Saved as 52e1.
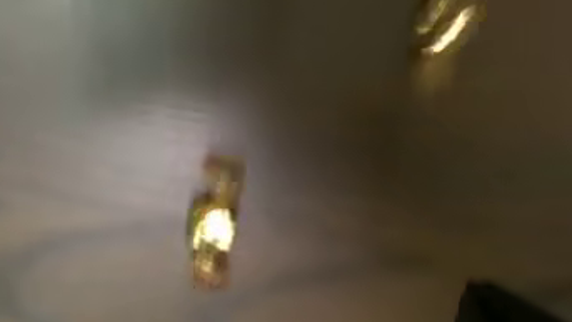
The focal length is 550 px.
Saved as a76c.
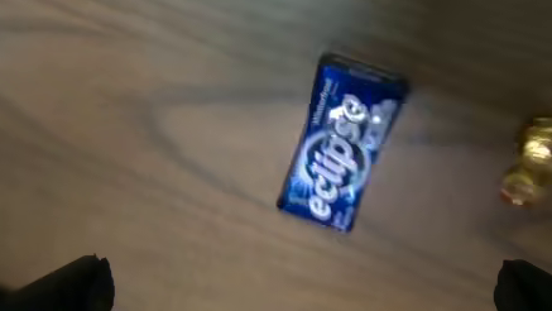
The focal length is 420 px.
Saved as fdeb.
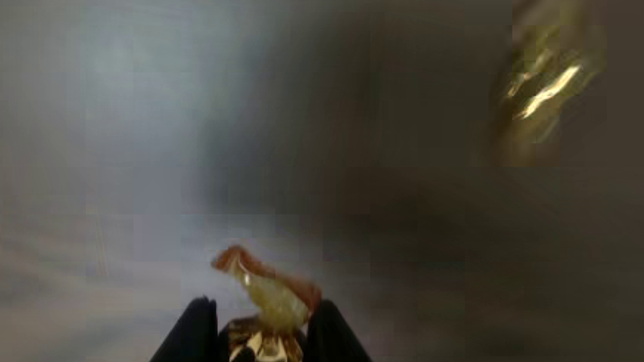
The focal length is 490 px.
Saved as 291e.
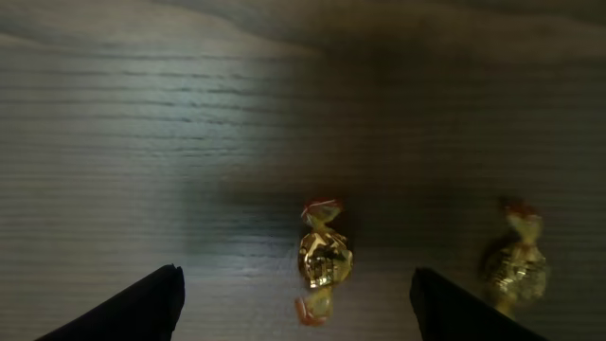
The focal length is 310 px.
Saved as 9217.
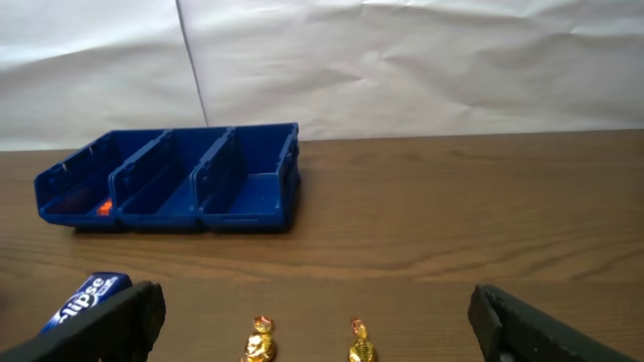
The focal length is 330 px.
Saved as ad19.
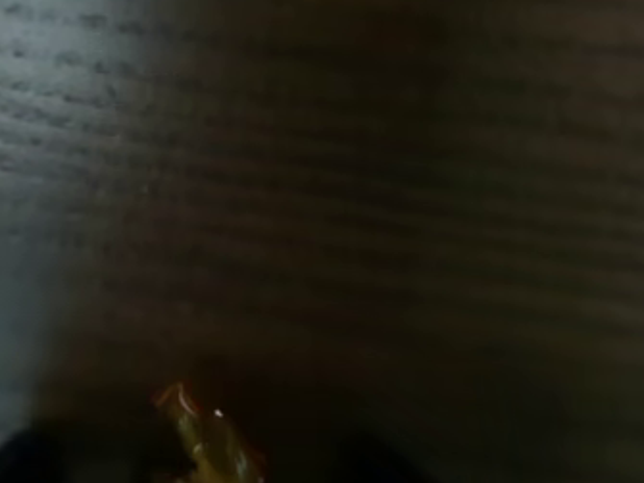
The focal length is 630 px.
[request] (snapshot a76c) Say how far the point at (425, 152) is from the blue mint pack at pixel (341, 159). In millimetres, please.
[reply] Approximately 40 millimetres.
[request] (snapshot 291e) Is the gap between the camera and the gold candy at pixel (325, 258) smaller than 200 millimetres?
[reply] Yes.
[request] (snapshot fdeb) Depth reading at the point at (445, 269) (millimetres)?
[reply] Close to 197 millimetres.
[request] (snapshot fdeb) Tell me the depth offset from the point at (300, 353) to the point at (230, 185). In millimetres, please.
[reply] 104 millimetres, approximately.
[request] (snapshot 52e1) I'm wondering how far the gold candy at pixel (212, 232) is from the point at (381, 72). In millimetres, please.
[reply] Roughly 100 millimetres in a straight line.
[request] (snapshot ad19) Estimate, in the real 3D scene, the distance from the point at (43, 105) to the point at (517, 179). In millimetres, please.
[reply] 64 millimetres
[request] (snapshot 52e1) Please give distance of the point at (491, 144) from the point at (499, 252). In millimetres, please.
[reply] Close to 53 millimetres.
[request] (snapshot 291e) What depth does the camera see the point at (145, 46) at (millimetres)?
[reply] 112 millimetres, roughly.
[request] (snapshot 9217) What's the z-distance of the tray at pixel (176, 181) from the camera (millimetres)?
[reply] That's 473 millimetres.
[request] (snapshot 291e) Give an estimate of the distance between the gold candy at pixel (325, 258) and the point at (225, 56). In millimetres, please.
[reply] I'd say 84 millimetres.
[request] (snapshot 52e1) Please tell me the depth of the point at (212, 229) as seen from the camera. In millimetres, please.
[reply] The depth is 241 millimetres.
